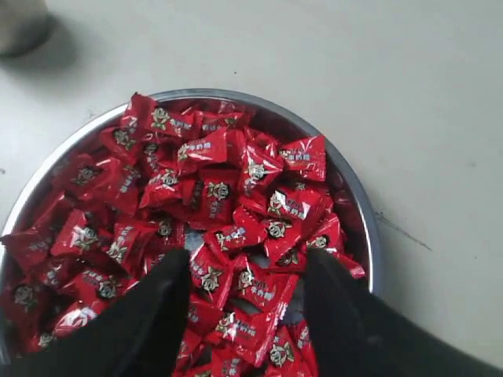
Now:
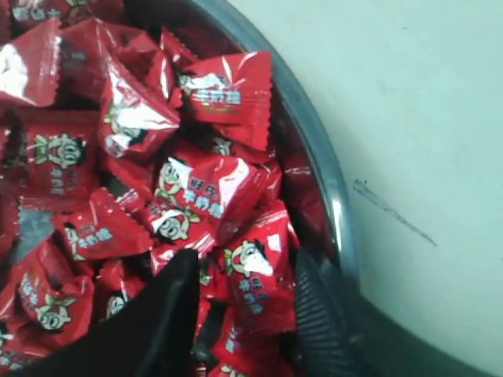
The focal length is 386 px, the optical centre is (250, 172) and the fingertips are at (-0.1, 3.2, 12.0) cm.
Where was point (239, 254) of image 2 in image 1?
[314, 243]
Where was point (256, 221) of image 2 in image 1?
[322, 226]
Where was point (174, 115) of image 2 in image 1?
[279, 164]
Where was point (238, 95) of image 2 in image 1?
[309, 156]
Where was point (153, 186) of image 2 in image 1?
[267, 206]
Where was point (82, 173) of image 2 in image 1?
[226, 205]
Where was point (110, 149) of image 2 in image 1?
[247, 185]
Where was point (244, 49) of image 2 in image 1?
[309, 136]
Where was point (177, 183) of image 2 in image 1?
[280, 203]
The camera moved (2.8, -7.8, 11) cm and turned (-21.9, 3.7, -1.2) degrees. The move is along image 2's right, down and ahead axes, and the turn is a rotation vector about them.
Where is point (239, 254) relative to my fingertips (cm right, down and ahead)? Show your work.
In image 1: (314, 243)
Lens distortion: small
Corrected for the turn = (314, 243) rotated by (21.9, -3.7, 1.2) degrees = (289, 95)
Disparity in y = 95 − 254 = -159 px
Pixels from centre = 95 − 172 = -77 px
Depth = (focal length × move down − pixels from centre × move ahead) / disparity = (386 × (-7.8) − (-77) × 11) / (-159) = (-3010.8 − (-847)) / (-159) = -2163.8 / (-159) = 13.6 cm
Right of the camera = (x − centre x) × depth / focal length = (239 − 250) × 13.6 / 386 = -0.4 cm
Down from the camera = (y − centre y) × depth / focal length = (254 − 172) × 13.6 / 386 = 2.9 cm
From the fingertips = (right, down, depth) − fingertips = (-0.4, 2.9, 13.6) − (-0.1, 3.2, 12.0) = (-0.3, -0.3, 1.6) cm
Would closing now pinch that exact spot? no
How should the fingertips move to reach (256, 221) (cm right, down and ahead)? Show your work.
In image 1: (322, 226)
Lens distortion: small
Corrected for the turn = (322, 226) rotated by (21.9, -3.7, 1.2) degrees = (298, 78)
Disparity in y = 78 − 221 = -143 px
Pixels from centre = 78 − 172 = -94 px
Depth = (focal length × move down − pixels from centre × move ahead) / disparity = (386 × (-7.8) − (-94) × 11) / (-143) = (-3010.8 − (-1034)) / (-143) = -1976.8 / (-143) = 13.8 cm
Right of the camera = (x − centre x) × depth / focal length = (256 − 250) × 13.8 / 386 = 0.2 cm
Down from the camera = (y − centre y) × depth / focal length = (221 − 172) × 13.8 / 386 = 1.8 cm
From the fingertips = (right, down, depth) − fingertips = (0.2, 1.8, 13.8) − (-0.1, 3.2, 12.0) = (0.3, -1.4, 1.8) cm
Would closing now pinch that exact spot? no
